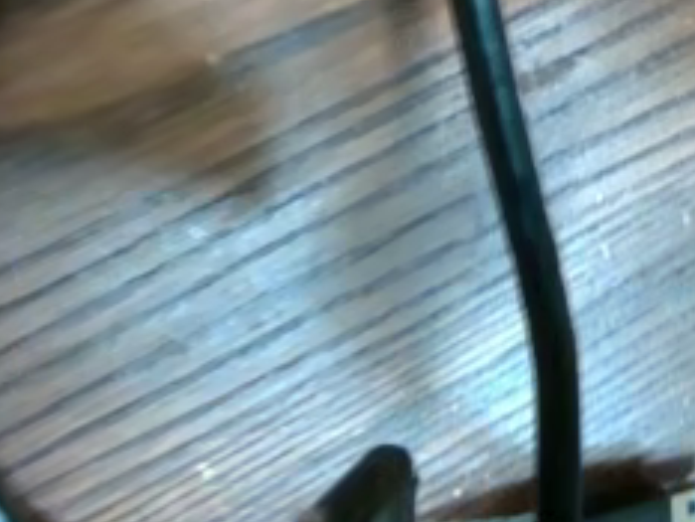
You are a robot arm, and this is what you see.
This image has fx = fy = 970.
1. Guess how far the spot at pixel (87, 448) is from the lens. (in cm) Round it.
It's roughly 13 cm from the lens.
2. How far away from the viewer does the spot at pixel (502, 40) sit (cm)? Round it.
10 cm or so.
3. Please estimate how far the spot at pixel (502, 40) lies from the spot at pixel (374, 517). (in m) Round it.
About 0.05 m.
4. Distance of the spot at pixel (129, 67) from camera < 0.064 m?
No
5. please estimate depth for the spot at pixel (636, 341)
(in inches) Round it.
6 in.
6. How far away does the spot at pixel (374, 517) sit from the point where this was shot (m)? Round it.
I'd estimate 0.08 m.
